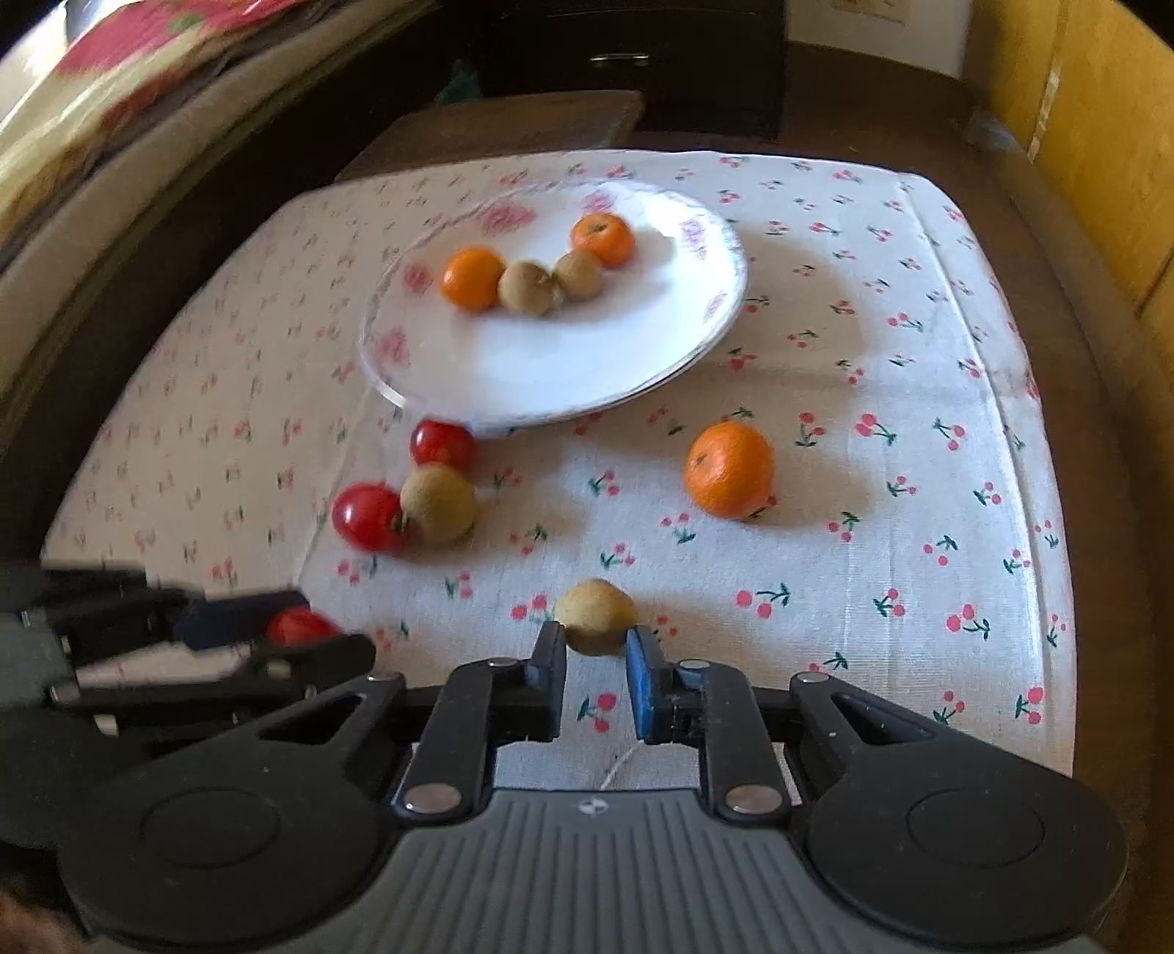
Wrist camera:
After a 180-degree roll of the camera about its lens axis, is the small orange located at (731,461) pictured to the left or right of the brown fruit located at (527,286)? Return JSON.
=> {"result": "left"}
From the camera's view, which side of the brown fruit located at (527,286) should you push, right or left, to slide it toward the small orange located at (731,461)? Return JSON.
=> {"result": "left"}
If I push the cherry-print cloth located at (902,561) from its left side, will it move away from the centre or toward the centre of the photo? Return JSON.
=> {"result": "away from the centre"}
